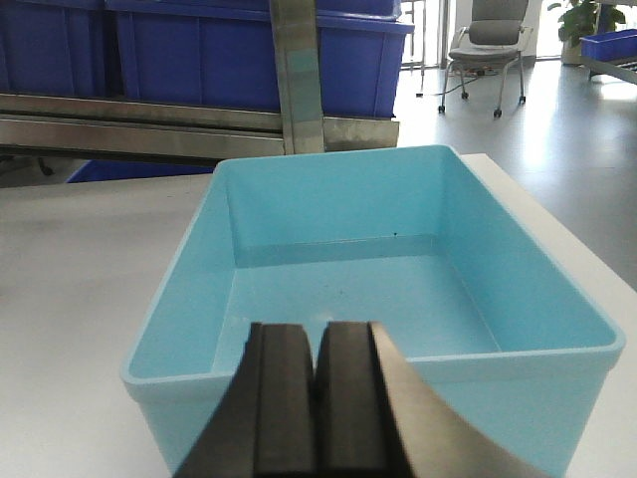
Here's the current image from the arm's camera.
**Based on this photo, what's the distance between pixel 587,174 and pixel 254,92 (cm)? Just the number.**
192.9

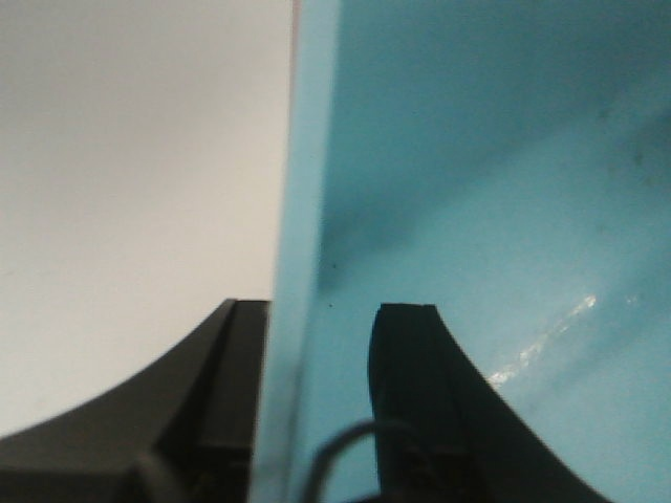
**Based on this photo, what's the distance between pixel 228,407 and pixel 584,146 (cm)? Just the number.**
16.3

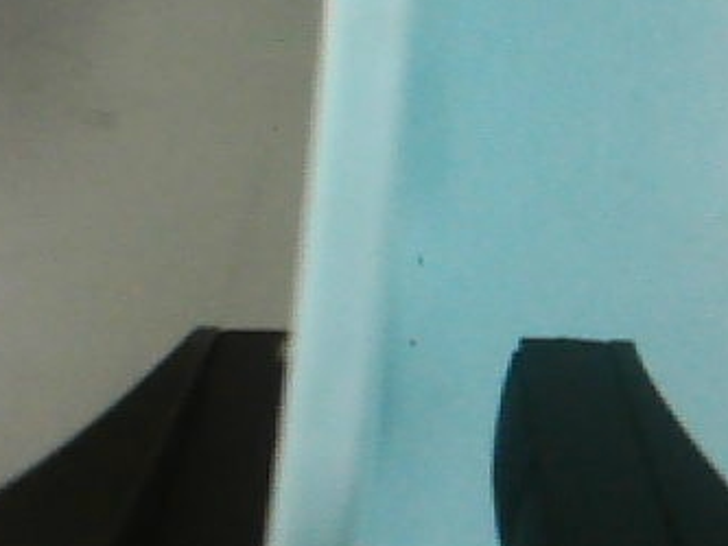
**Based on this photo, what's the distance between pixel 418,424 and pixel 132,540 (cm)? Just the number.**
13.1

